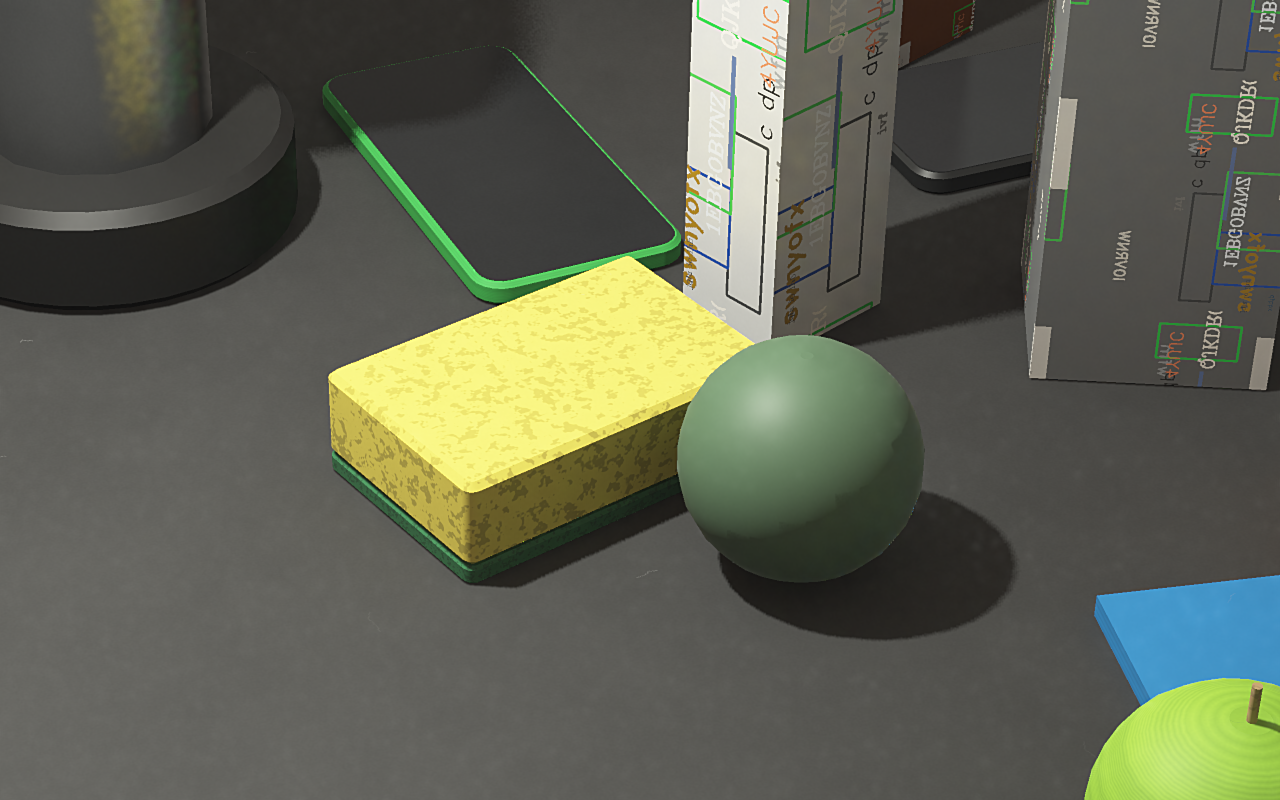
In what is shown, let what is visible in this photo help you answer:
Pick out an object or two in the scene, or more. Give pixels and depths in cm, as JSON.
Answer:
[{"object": "phone", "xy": [497, 171], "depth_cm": 100.9}, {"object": "sponge", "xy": [529, 416], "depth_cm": 85.0}]

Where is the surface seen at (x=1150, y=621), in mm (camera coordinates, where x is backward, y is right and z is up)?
(-824, 136, -59)

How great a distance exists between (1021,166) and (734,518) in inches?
10.17

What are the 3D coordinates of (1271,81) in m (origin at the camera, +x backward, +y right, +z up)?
(-0.868, 0.177, 0.089)

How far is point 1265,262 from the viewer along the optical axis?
90.1cm

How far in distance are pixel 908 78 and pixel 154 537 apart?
1.126 ft

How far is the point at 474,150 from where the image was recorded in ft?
3.346

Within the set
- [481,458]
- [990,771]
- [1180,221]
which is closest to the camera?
[990,771]

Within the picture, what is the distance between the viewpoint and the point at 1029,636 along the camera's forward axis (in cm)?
82.8

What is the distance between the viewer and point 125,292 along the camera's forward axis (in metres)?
0.944

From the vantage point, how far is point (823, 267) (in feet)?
3.057

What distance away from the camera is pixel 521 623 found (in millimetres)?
828

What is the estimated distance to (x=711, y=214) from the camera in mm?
926

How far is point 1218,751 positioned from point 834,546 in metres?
0.147

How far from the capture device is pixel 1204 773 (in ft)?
2.273

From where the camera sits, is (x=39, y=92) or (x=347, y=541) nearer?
(x=347, y=541)

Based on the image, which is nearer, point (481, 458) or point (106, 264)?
point (481, 458)

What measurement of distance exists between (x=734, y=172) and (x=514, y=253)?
0.090 m
